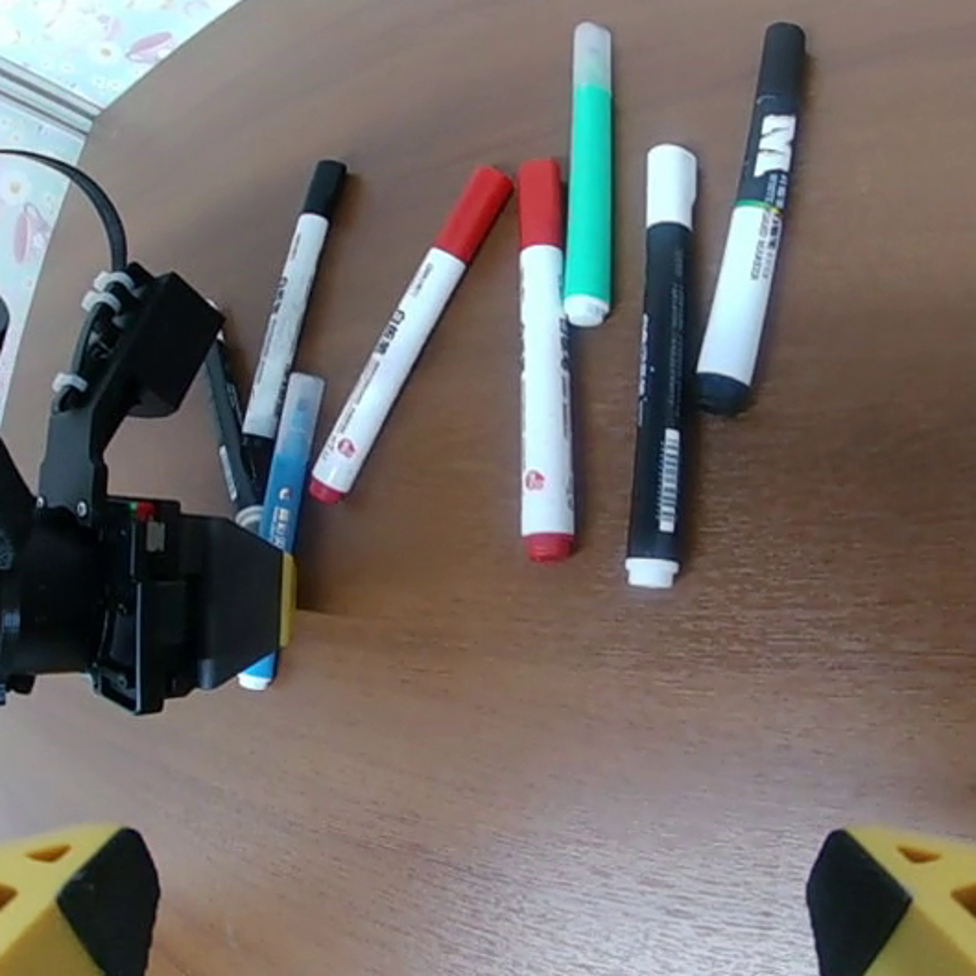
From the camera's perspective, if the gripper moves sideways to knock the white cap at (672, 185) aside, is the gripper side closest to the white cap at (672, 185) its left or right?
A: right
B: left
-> A
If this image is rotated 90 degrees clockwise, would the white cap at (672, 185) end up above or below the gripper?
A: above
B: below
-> B
